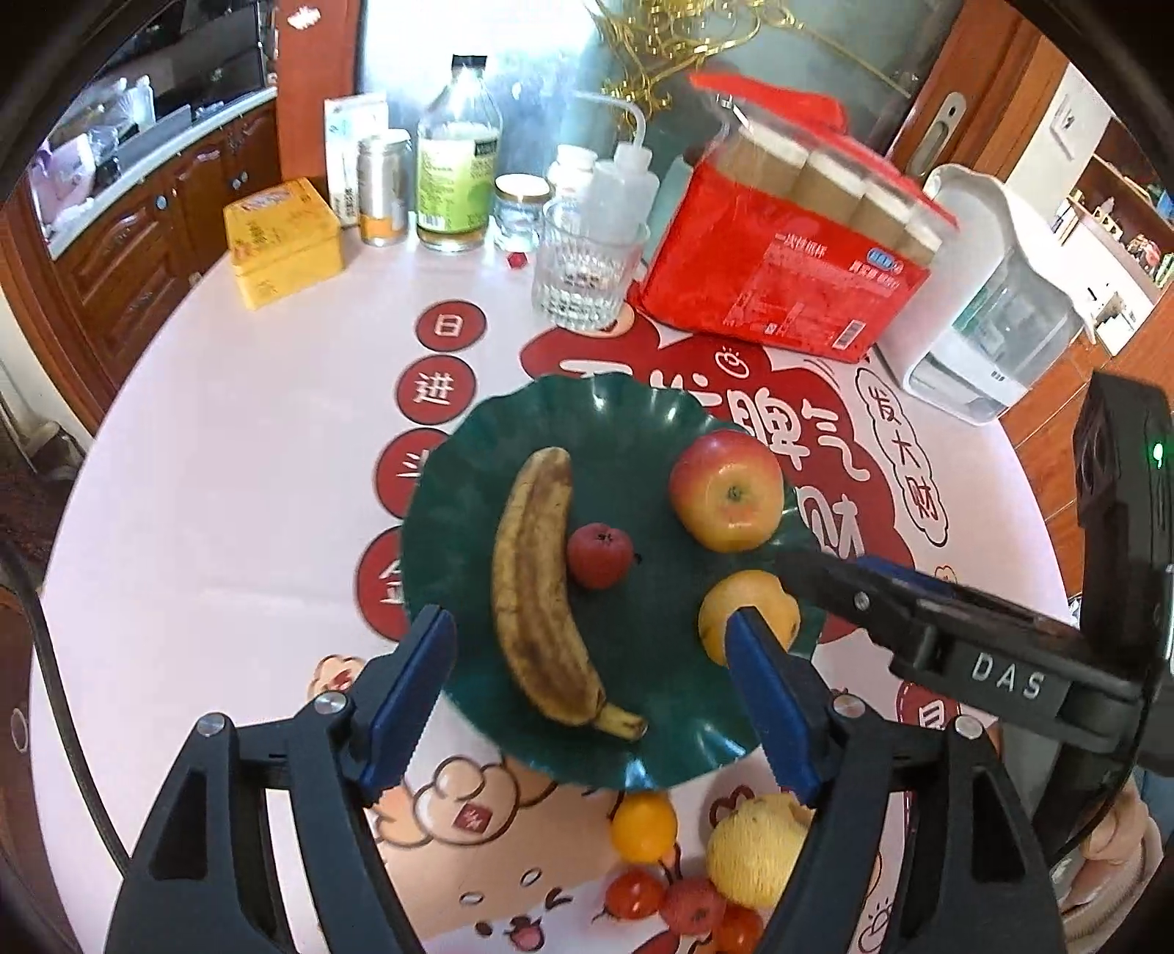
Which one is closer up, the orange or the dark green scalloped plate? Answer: orange
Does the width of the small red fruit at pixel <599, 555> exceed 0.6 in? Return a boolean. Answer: True
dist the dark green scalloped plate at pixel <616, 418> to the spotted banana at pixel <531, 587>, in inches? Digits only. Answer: 5.2
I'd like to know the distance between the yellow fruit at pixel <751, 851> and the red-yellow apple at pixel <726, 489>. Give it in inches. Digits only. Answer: 7.2
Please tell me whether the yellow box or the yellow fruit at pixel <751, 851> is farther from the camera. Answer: yellow box
